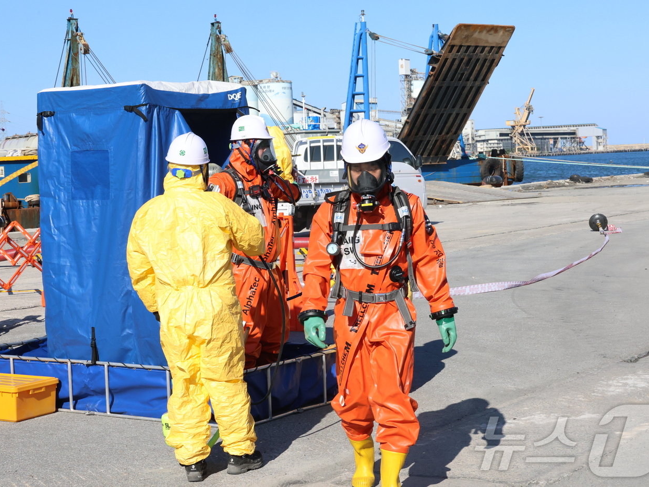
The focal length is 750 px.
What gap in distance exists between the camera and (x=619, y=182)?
124 ft

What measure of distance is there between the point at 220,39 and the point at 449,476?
30.8 m

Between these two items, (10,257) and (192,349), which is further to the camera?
(10,257)

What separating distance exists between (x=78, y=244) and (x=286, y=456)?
8.11ft

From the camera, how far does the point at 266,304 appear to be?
18.9 ft

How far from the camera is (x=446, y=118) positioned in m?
28.1

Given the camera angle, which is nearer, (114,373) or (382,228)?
(382,228)

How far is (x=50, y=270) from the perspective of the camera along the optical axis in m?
6.05

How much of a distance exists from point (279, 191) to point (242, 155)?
16.6 inches

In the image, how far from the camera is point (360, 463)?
13.3 ft

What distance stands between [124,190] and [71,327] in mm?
1232

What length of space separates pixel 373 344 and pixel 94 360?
261 centimetres

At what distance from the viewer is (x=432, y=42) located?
89.1 feet

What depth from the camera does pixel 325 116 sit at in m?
60.8

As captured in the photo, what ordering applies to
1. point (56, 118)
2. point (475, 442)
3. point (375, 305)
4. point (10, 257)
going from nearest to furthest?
point (375, 305)
point (475, 442)
point (56, 118)
point (10, 257)

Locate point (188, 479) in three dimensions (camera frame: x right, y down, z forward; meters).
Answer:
(-0.78, 1.34, 4.27)

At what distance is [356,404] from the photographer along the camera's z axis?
3.98m

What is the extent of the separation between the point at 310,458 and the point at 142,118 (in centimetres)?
273

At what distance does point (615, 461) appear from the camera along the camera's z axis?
4309 millimetres

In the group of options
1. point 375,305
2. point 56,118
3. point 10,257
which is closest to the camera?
point 375,305

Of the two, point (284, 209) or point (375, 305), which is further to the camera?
point (284, 209)

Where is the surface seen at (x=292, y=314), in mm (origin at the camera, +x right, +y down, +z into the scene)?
(-297, 657, 6966)

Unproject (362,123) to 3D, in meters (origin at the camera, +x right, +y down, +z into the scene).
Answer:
(0.20, -0.64, 3.99)
